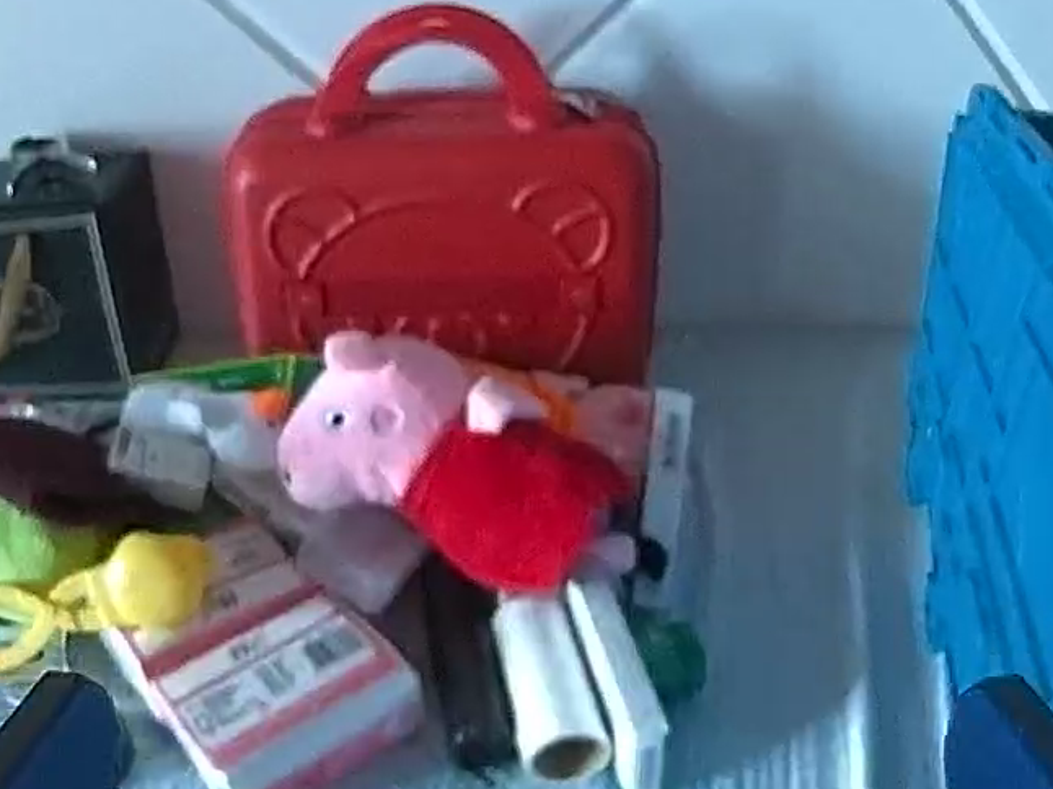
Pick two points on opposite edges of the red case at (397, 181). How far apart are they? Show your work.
True span ~ 28.4 cm
Opposite edges: (226, 166), (656, 205)
Span in pixels = sqrt((656 - 226)**2 + (205 - 166)**2) = 432 px
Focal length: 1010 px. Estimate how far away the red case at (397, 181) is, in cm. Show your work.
Depth = focal length * true span / span in pixels = 1010 * 28.4 / 432 = 66.4 cm
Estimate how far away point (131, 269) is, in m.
0.759
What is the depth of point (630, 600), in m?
0.555
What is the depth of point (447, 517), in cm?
53.2
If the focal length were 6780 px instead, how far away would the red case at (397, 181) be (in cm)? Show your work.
Depth = focal length * true span / span in pixels = 6780 * 28.4 / 432 = 445.7 cm
